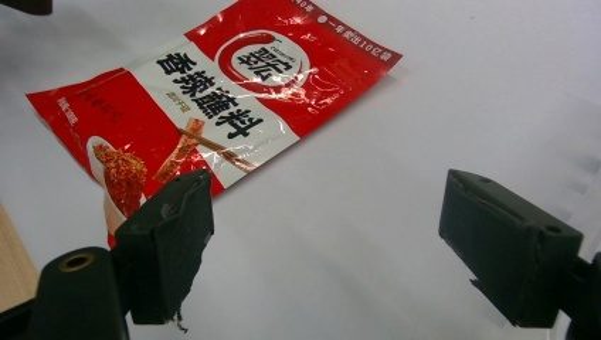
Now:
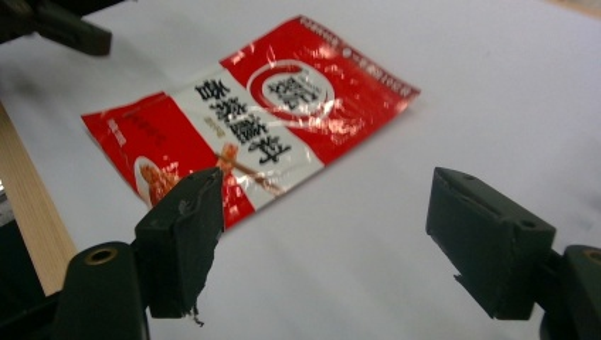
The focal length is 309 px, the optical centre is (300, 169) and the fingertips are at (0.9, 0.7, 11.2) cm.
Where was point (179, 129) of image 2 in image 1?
[138, 105]
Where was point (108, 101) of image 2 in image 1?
[60, 78]
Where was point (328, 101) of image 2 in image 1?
[302, 70]
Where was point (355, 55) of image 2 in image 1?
[331, 22]
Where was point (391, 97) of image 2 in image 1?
[371, 64]
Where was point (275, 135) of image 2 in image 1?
[246, 108]
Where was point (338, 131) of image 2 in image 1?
[314, 101]
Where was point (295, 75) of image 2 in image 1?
[267, 45]
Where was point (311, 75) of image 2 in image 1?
[284, 44]
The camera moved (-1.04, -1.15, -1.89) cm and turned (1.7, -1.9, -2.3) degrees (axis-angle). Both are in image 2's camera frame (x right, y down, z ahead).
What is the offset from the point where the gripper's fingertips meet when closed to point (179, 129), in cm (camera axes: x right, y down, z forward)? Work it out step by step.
Match in image 1: (138, 105)
Lens distortion: small
Corrected for the turn = (138, 105) rotated by (-1.7, 1.9, 2.3) degrees = (154, 109)
Parallax in x = 154 - 179 = -25 px
Pixels from centre = 154 - 300 = -146 px
Depth = (focal length · move right - pixels from centre · move ahead) / parallax = (309 · (-1.04) - (-146) · (-1.89)) / (-25) = (-321.36 - 275.94) / (-25) = -597.3 / (-25) = 23.9 cm
Right of the camera = (x - centre x) · depth / focal length = (179 - 300) · 23.9 / 309 = -9.4 cm
Down from the camera = (y - centre y) · depth / focal length = (129 - 169) · 23.9 / 309 = -3.1 cm
Offset = (right, down, depth) - fingertips = (-9.4, -3.1, 23.9) - (0.9, 0.7, 11.2) = (-10.3, -3.8, 12.7) cm
Between the fingers? no
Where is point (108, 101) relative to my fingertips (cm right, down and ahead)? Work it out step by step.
Match in image 1: (60, 78)
Lens distortion: small
Corrected for the turn = (60, 78) rotated by (-1.7, 1.9, 2.3) degrees = (81, 81)
Parallax in x = 81 - 108 = -27 px
Pixels from centre = 81 - 300 = -219 px
Depth = (focal length · move right - pixels from centre · move ahead) / parallax = (309 · (-1.04) - (-219) · (-1.89)) / (-27) = (-321.36 - 413.91) / (-27) = -735.27 / (-27) = 27.2 cm
Right of the camera ≈ -17.0 cm
Down from the camera ≈ -6.1 cm
Offset = (right, down, depth) - fingertips = (-17.0, -6.1, 27.2) - (0.9, 0.7, 11.2) = (-17.9, -6.8, 16.0) cm
Between the fingers? no
